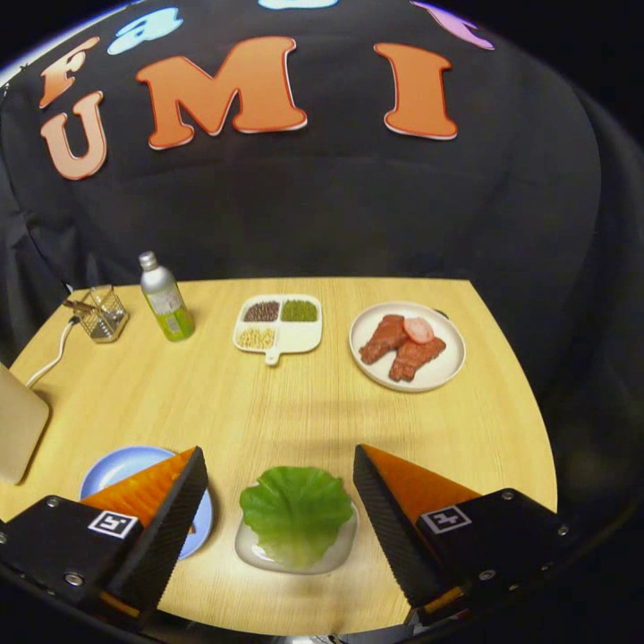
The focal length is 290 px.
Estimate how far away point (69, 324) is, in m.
0.64
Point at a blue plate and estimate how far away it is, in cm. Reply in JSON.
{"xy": [126, 459], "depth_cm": 33.4}
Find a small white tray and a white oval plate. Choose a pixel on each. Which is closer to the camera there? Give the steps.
Small white tray: pixel (297, 334), depth ≈ 50.9 cm
White oval plate: pixel (440, 369), depth ≈ 40.7 cm
Depths: 40.7 < 50.9
Closer: white oval plate
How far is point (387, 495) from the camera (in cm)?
9.0
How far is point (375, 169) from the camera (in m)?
0.48
